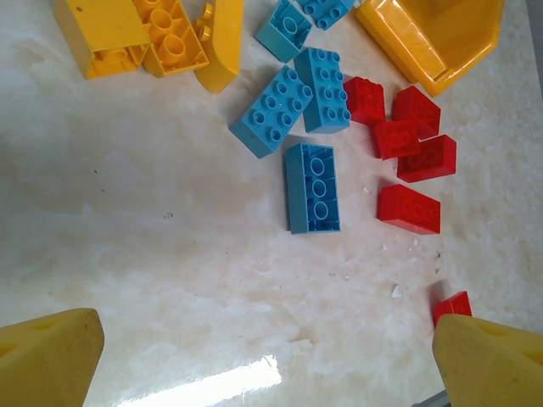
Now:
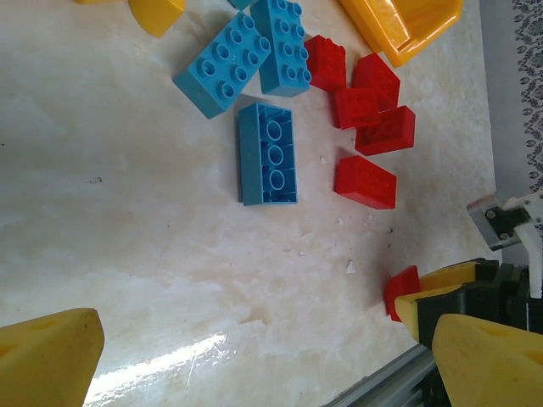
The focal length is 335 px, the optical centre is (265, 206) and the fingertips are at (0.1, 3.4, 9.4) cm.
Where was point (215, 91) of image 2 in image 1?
[265, 136]
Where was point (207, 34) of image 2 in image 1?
[257, 86]
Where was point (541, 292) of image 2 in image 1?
out of view
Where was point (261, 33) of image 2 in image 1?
[304, 82]
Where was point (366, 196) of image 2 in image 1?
[409, 222]
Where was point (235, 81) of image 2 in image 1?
[281, 126]
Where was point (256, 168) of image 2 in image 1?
[301, 200]
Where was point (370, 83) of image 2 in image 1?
[409, 114]
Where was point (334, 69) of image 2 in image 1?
[373, 106]
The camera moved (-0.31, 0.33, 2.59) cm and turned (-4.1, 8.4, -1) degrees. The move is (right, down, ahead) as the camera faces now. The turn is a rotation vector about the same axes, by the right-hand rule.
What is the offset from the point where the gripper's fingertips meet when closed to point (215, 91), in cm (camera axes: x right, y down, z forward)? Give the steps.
Same point in image 1: (265, 136)
Lens distortion: small
Corrected for the turn = (265, 136) rotated by (4.1, -8.4, 1) degrees = (217, 109)
Parallax in y = 109 - 91 = 18 px
Pixels from centre = 109 - 206 = -97 px
Depth = (focal length * move down - pixels from centre * move ahead) / parallax = (335 * 0.33 - (-97) * 2.59) / 18 = (110.55 - (-251.23)) / 18 = 361.78 / 18 = 20.1 cm
Right of the camera = (x - centre x) * depth / focal length = (215 - 265) * 20.1 / 335 = -3.0 cm
Down from the camera = (y - centre y) * depth / focal length = (91 - 206) * 20.1 / 335 = -6.9 cm
From the fingertips = (right, down, depth) - fingertips = (-3.0, -6.9, 20.1) - (0.1, 3.4, 9.4) = (-3.1, -10.3, 10.7) cm
If I closed now, would that point be between the fingertips? no
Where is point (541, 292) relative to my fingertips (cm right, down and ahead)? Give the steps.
Same point in image 1: out of view, so can't triangulate
Depth: about 23.7 cm
Right of the camera: about 19.8 cm
Down from the camera: about 6.2 cm
From the fingertips = (right, down, depth) - fingertips = (19.8, 6.2, 23.7) - (0.1, 3.4, 9.4) = (19.7, 2.8, 14.3) cm
If I closed now, would that point be between the fingertips? no
